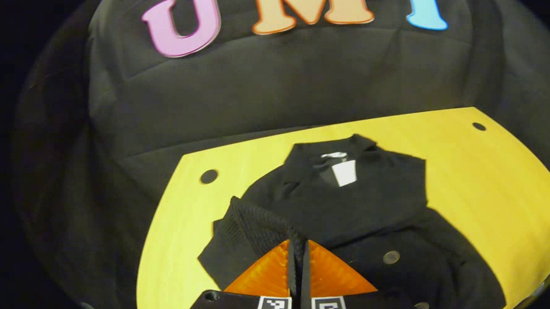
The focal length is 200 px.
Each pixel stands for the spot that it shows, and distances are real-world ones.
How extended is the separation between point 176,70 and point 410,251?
75.2 cm

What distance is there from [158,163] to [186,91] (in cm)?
34.4

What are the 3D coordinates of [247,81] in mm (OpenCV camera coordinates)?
(-86, -244, 542)

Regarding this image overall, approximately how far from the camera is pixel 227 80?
1.778 feet

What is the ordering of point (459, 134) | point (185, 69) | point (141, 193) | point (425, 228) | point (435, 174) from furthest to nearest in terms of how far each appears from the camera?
point (141, 193)
point (185, 69)
point (459, 134)
point (435, 174)
point (425, 228)

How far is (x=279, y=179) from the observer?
369 millimetres

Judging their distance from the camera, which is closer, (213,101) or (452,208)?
(452,208)

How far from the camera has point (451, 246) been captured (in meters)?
0.156

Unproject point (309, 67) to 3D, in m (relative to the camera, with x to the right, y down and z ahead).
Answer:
(0.091, -0.283, 0.501)

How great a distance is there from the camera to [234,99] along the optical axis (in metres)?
0.573

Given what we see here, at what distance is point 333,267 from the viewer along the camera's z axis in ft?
0.293

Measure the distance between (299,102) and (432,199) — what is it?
460 millimetres

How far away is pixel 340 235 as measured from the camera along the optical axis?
23.6 cm

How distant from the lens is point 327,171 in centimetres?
35.1

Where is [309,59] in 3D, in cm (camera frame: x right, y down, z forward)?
(8.7, -30.4, 48.8)

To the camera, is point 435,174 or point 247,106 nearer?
point 435,174

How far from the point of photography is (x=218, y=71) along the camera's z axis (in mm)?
526

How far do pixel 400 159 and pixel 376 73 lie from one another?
0.334 m

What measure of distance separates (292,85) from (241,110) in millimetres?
180

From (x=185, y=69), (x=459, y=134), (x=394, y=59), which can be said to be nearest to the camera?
(x=459, y=134)

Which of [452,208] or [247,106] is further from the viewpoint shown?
[247,106]

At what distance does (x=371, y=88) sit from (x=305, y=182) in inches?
15.84

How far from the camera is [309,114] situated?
0.587 m
